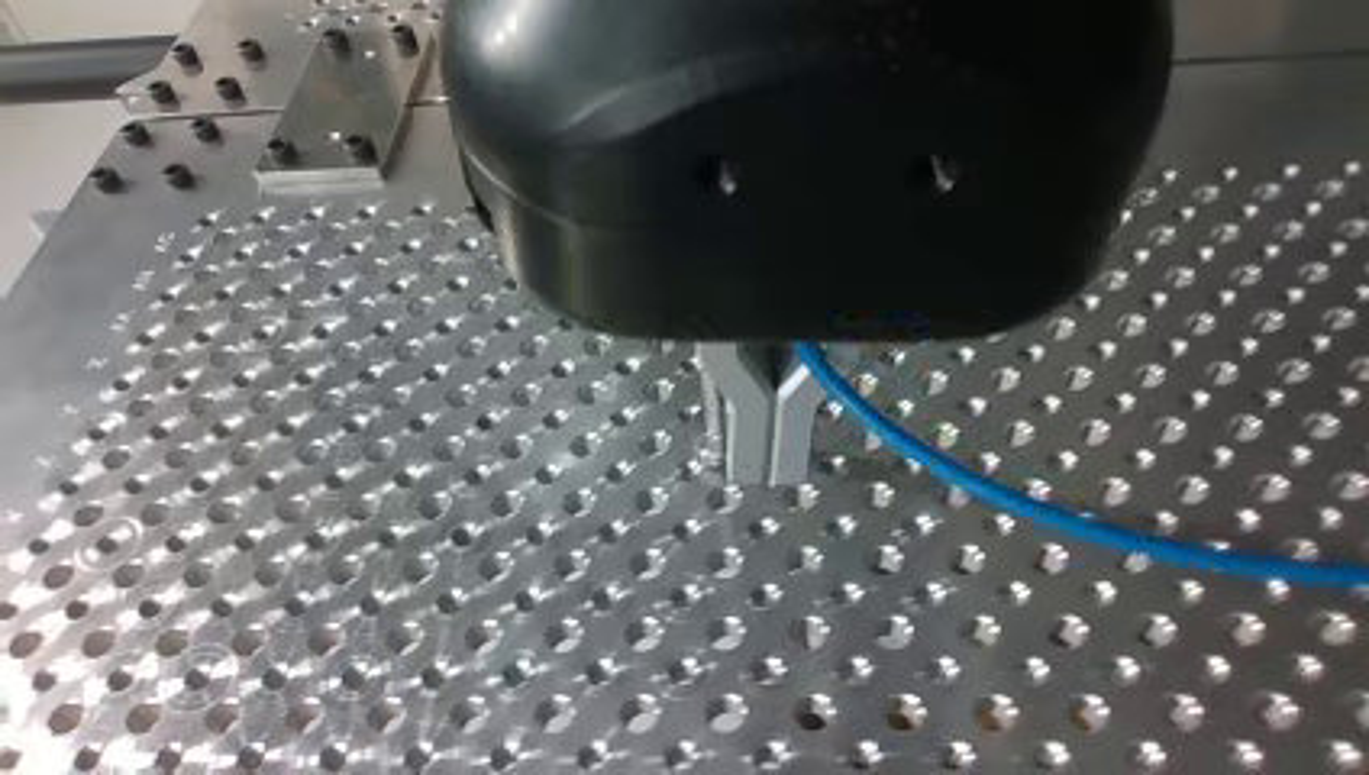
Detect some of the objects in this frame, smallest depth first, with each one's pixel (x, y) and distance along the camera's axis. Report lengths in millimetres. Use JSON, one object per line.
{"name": "metal plate", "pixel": [288, 482], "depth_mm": 281}
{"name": "black bolt", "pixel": [360, 150], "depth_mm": 367}
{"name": "metal plate", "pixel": [343, 124], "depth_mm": 388}

